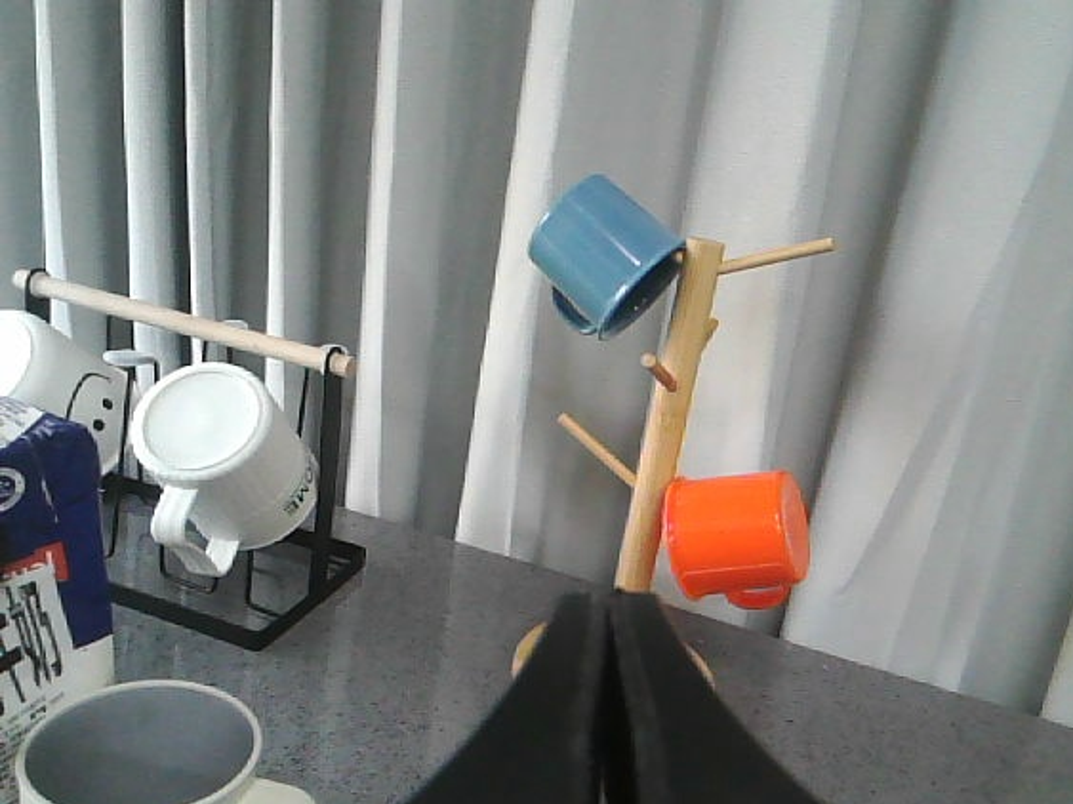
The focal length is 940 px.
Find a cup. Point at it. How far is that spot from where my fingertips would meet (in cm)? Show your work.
Where the fingertips would meet: pixel (627, 692), depth ≈ 11.7 cm
Cup: pixel (599, 246), depth ≈ 51.8 cm
Forward = object depth - fingertip depth = 51.8 - 11.7 = 40.1 cm
Right of the fingertips ≈ -0.5 cm
Down from the fingertips ≈ -13.6 cm
Total distance = √(forward² + right² + down²) = √(40.1² + (-0.5)² + (-13.6)²) = 42.3 cm
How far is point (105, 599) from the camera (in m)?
0.39
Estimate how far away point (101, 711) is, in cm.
37.1
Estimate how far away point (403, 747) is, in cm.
52.4
